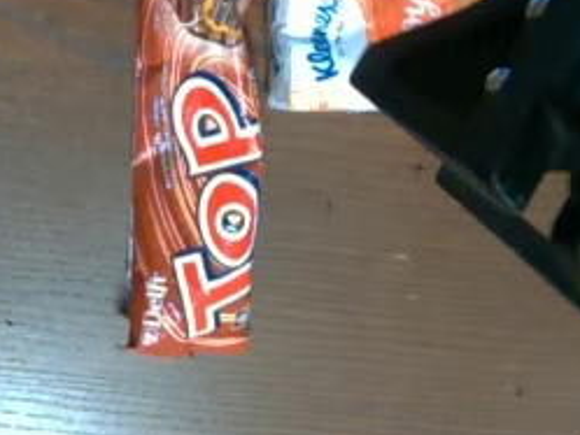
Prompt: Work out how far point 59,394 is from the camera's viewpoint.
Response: approx. 10.9 inches

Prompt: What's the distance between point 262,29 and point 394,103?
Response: approx. 3.1 inches

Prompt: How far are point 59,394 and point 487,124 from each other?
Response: approx. 7.4 inches

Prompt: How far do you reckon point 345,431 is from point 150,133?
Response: approx. 6.0 inches

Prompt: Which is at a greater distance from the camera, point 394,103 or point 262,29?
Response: point 262,29

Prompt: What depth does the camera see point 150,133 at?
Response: approx. 9.8 inches

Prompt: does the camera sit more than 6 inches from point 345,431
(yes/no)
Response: yes

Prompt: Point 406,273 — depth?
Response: approx. 12.1 inches

